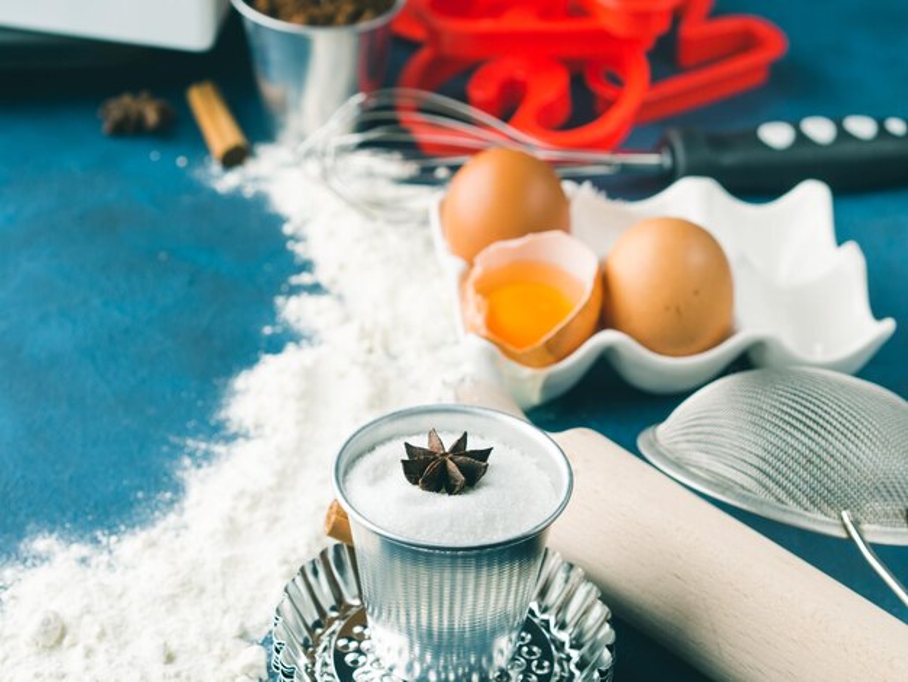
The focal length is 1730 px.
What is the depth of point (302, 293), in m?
0.646
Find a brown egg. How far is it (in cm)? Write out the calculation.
Location: (669, 288)
Endpoints: (628, 229), (711, 347)
Size in pixels = sqrt((711 - 628)^2 + (347 - 229)^2) = 144 px
Actual size: about 4.8 cm
Distance from the camera = focal length * actual size / size in pixels = 1730 * 4.8 / 144 = 57.7 cm
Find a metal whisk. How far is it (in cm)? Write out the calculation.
Location: (428, 150)
Endpoints: (300, 150), (663, 155)
Size in pixels = sqrt((663 - 300)^2 + (155 - 150)^2) = 363 px
Actual size: about 14.9 cm
Distance from the camera = focal length * actual size / size in pixels = 1730 * 14.9 / 363 = 71.0 cm
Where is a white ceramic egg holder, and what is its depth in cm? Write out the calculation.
Location: (766, 290)
Endpoints: (457, 312), (866, 277)
Size in pixels = sqrt((866 - 457)^2 + (312 - 277)^2) = 410 px
Actual size: about 14.9 cm
Distance from the camera = focal length * actual size / size in pixels = 1730 * 14.9 / 410 = 62.9 cm
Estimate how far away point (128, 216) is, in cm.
68.7
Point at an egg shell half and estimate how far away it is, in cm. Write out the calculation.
Location: (547, 256)
Endpoints: (461, 285), (601, 299)
Size in pixels = sqrt((601 - 461)^2 + (299 - 285)^2) = 141 px
Actual size: about 4.8 cm
Distance from the camera = focal length * actual size / size in pixels = 1730 * 4.8 / 141 = 58.9 cm
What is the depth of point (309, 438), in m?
0.575
